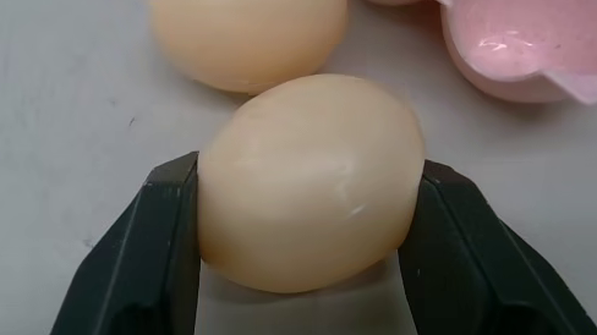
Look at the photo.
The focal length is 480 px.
<question>Is the gripped egg @ 310,182's width under 6 centimetres?</question>
<answer>Yes.</answer>
